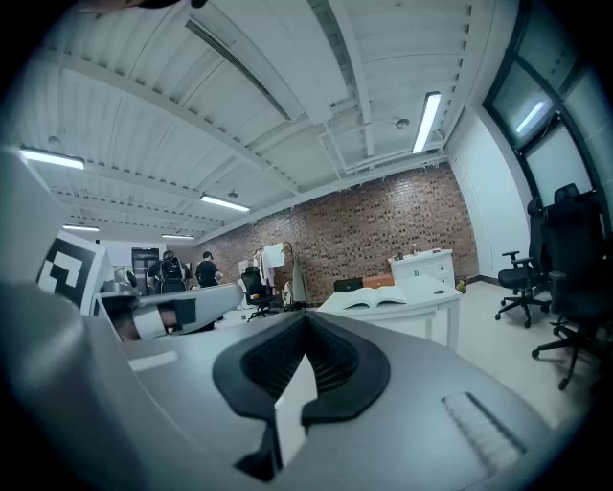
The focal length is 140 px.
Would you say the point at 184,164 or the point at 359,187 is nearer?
the point at 184,164

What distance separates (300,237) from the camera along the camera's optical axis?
327.7 centimetres

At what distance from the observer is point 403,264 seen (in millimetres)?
1970

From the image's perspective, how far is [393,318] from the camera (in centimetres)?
61.0

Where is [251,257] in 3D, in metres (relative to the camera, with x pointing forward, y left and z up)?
(3.900, 1.546, -0.457)

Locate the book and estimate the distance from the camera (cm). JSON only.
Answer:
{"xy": [374, 300], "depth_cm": 70.6}

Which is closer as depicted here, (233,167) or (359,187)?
(233,167)

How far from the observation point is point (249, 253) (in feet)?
12.915

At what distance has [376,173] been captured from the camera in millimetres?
2533

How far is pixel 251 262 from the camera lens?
3704 millimetres

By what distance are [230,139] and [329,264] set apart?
108.25 inches

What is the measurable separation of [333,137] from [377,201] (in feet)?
4.946

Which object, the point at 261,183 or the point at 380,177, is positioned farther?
the point at 261,183

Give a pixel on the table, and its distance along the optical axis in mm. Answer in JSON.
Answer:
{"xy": [426, 304], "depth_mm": 536}

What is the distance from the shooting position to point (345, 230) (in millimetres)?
2841

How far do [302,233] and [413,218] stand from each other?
229.0 centimetres

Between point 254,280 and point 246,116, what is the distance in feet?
9.375

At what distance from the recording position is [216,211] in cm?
383.8

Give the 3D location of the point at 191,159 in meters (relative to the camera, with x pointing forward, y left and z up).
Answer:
(1.758, 1.836, 1.297)
